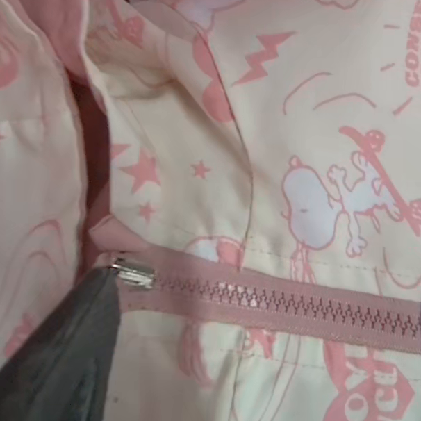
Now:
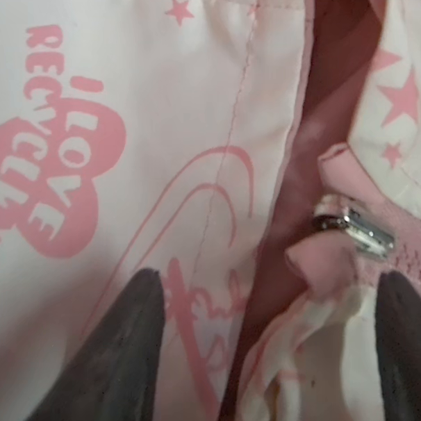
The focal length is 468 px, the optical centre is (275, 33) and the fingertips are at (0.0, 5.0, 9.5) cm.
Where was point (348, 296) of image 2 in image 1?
[131, 322]
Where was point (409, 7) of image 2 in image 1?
[133, 109]
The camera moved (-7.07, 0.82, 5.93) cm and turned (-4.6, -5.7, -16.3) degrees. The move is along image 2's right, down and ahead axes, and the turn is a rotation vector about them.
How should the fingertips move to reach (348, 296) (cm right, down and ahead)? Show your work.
Match in image 1: (131, 322)
Lens distortion: small
With the camera's turn undone = (131, 322) rotated by (4.6, 5.7, 16.3) degrees = (121, 224)
Parallax in x = 121 − 348 = -227 px
Pixels from centre = 121 − 275 = -154 px
Depth = (focal length × move right − pixels from centre × move ahead) ÷ parallax = (468 × (-7.07) − (-154) × 5.93) ÷ (-227) = (-3308.76 − (-913.22)) ÷ (-227) = -2395.54 ÷ (-227) = 10.6 cm
Right of the camera ≈ 1.7 cm
Down from the camera ≈ 5.6 cm
From the fingertips = (right, down, depth) − fingertips = (1.7, 5.6, 10.6) − (0.0, 5.0, 9.5) = (1.7, 0.6, 1.1) cm
Would the fingertips close on that exact spot? maybe
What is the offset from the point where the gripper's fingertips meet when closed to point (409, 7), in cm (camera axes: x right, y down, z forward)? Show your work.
Match in image 1: (133, 109)
Lens distortion: small
With the camera's turn undone = (133, 109) rotated by (4.6, 5.7, 16.3) degrees = (173, 35)
Parallax in x = 173 − 409 = -236 px
Pixels from centre = 173 − 275 = -102 px
Depth = (focal length × move right − pixels from centre × move ahead) ÷ parallax = (468 × (-7.07) − (-102) × 5.93) ÷ (-236) = (-3308.76 − (-604.86)) ÷ (-236) = -2703.9 ÷ (-236) = 11.5 cm
Right of the camera = (x − centre x) × depth ÷ focal length = (409 − 275) × 11.5 ÷ 468 = 3.3 cm
Down from the camera = (y − centre y) × depth ÷ focal length = (7 − 33) × 11.5 ÷ 468 = -0.6 cm
From the fingertips = (right, down, depth) − fingertips = (3.3, -0.6, 11.5) − (0.0, 5.0, 9.5) = (3.3, -5.6, 2.0) cm
Would the fingertips close on that exact spot? no
